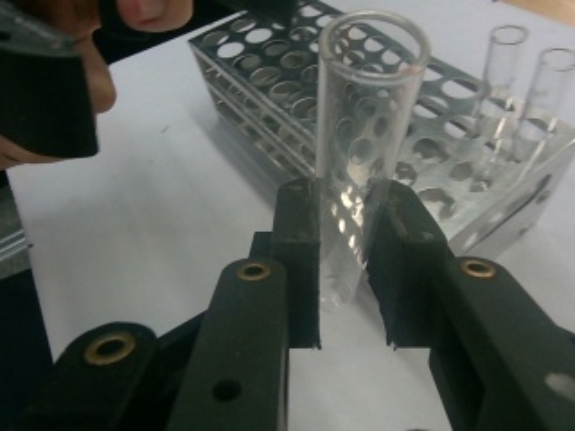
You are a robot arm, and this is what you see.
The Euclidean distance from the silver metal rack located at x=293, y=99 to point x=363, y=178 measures 16.4 cm.
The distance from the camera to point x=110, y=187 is 31.5 cm.
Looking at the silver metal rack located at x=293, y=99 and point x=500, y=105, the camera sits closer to point x=500, y=105.
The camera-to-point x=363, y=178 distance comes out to 7.4 cm.
